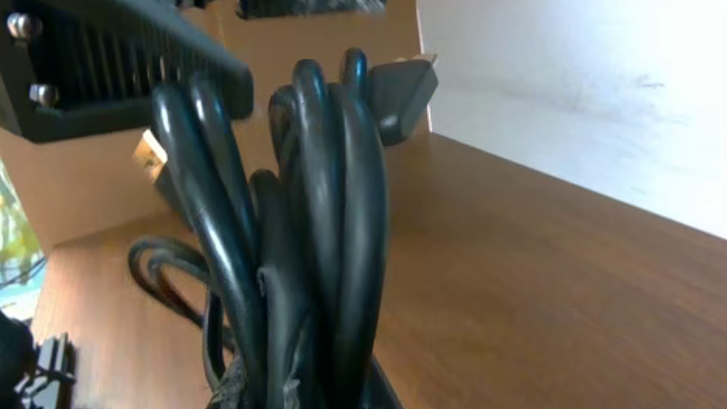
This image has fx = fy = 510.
pixel x=401, y=367-to-pixel x=623, y=87 depth gap - 18.7 cm
depth reading for pixel x=662, y=210 - 69.4 cm
depth to pixel x=465, y=139 - 105.1 cm
depth at pixel x=468, y=128 - 102.9 cm
